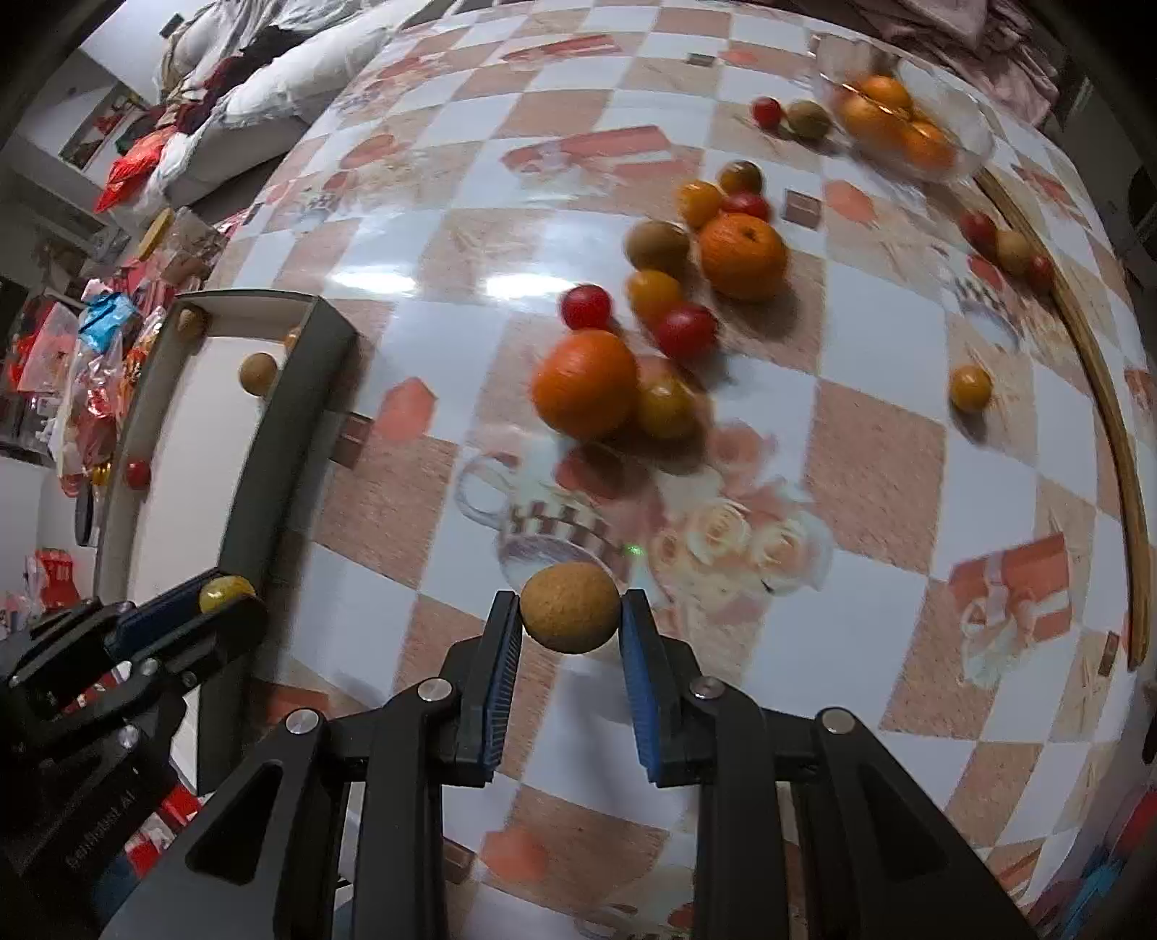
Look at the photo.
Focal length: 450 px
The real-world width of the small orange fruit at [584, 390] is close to 36 mm.
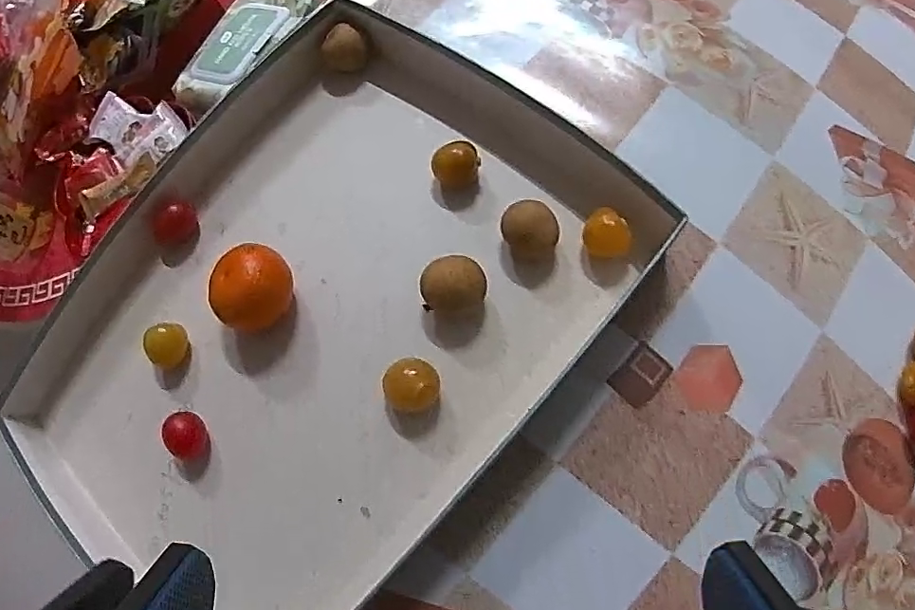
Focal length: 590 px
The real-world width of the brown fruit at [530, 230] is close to 24 mm.
